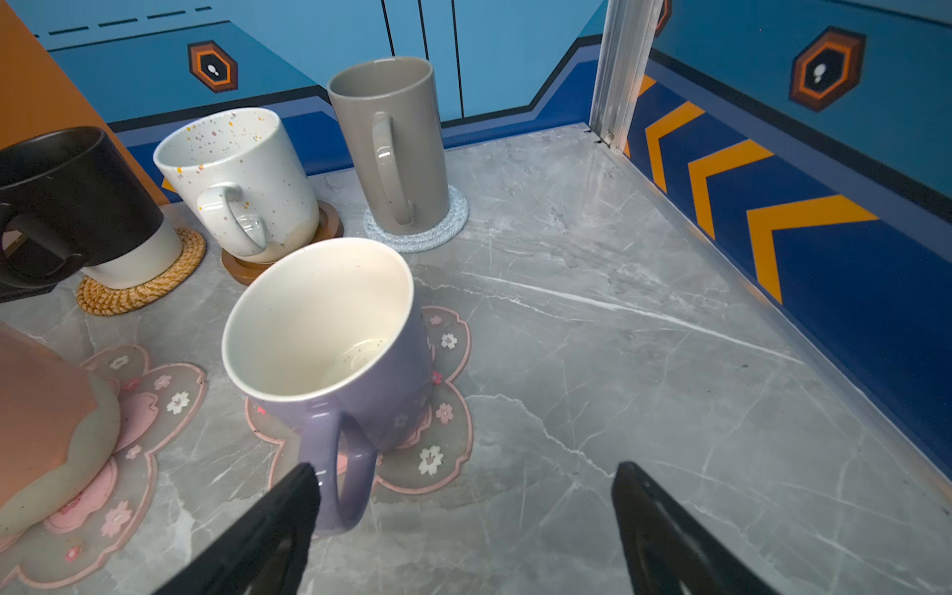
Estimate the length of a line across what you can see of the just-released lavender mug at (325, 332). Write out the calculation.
Actual size ≈ 11.2 cm
Edges: (284, 258), (390, 450)
Size in pixels = √((390 − 284)² + (450 − 258)²) = 219 px
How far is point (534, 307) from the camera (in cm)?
25.4
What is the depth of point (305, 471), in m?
0.089
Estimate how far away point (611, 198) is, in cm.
32.7
